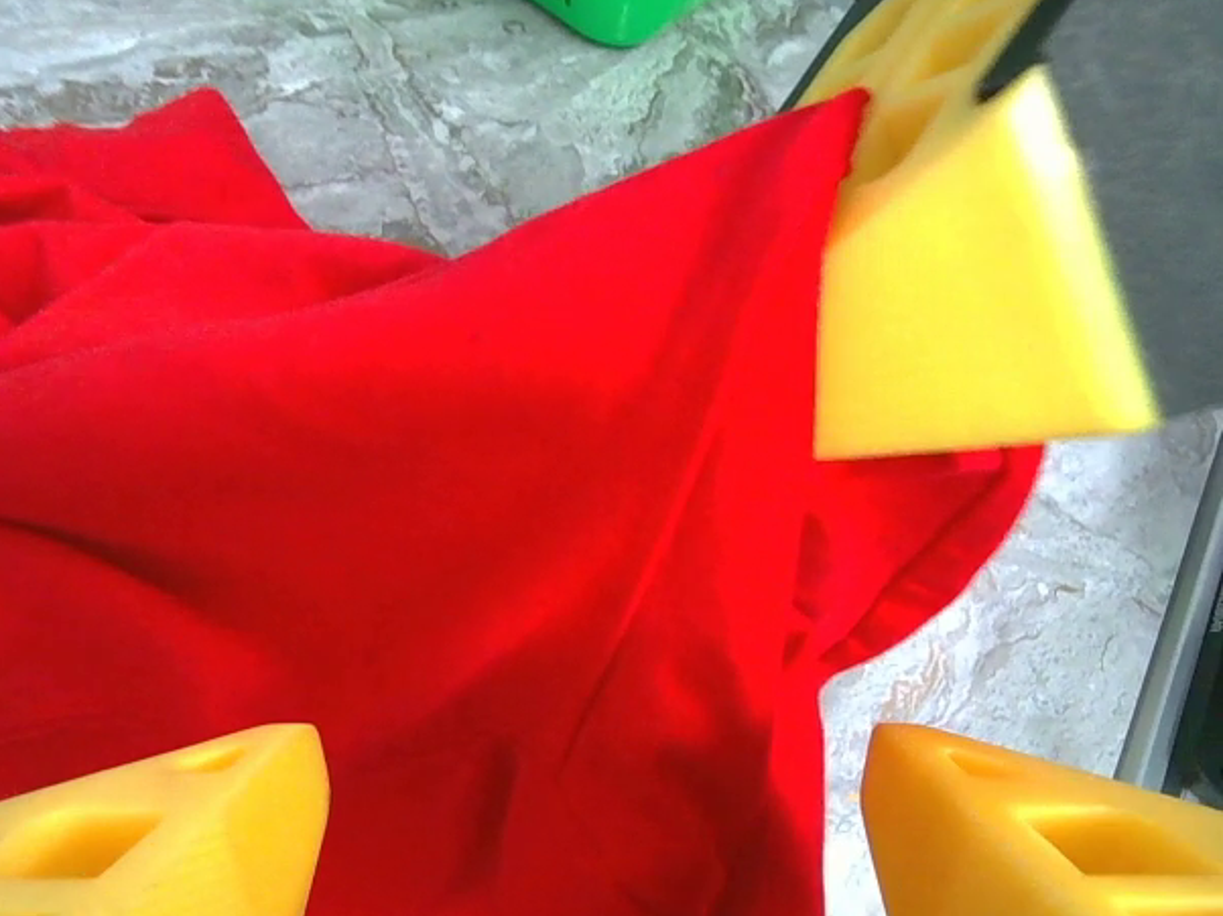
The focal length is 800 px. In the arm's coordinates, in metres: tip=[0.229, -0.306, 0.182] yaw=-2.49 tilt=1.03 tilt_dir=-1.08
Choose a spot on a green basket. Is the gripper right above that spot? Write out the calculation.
Green basket: at (616, 13)
Spot straight below the gripper: (445, 886)
Offset right in the picture ≈ 0.046 m
Offset up in the picture ≈ 0.411 m
Picture right, in the arm's axes = (cos(yaw), sin(yaw)) = (cos(-2.49), sin(-2.49)) = (-0.795, -0.606)
Picture up, in the arm's axes = (-sin(yaw), cos(yaw)) = (0.606, -0.795)
Move = offset right × picture right + offset up × picture up = 0.046 × (-0.795, -0.606) + 0.411 × (0.606, -0.795) = (0.212, -0.355) m
New position = tip + move = (0.229, -0.306) + (0.212, -0.355) = (0.441, -0.661) m
Distance to move = √(0.212² + (-0.355)²) = 0.413 m
Lined up (within 0.02 m)? 0.413 ≥ 0.02, so no
